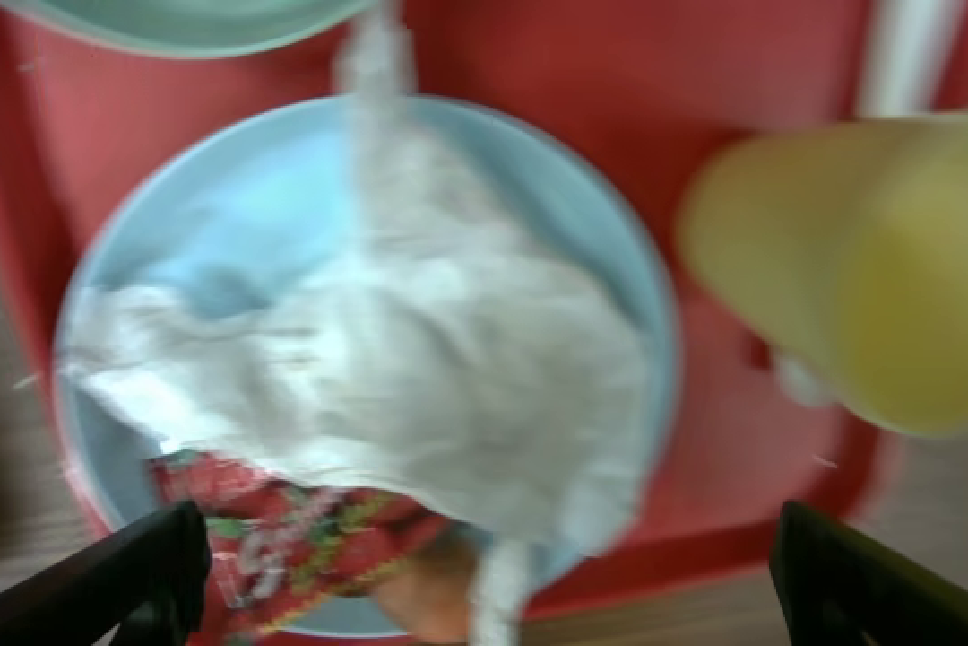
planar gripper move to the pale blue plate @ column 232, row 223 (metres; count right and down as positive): [-0.07, -0.03]
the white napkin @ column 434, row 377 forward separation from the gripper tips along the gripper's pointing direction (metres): 0.07
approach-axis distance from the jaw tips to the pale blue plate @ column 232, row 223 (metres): 0.09
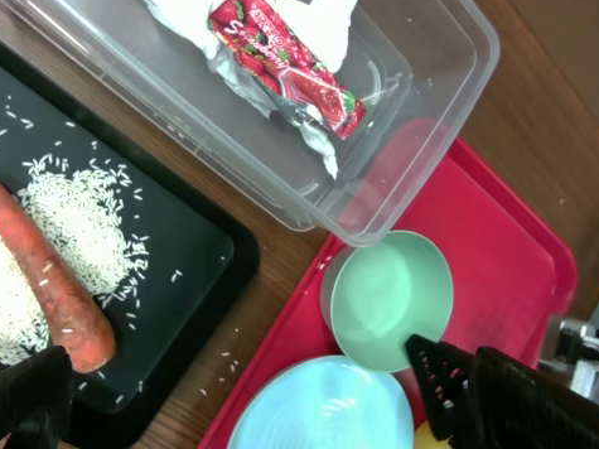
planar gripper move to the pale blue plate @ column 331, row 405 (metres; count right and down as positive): [0.05, 0.24]
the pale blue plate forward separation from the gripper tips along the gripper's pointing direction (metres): 0.19
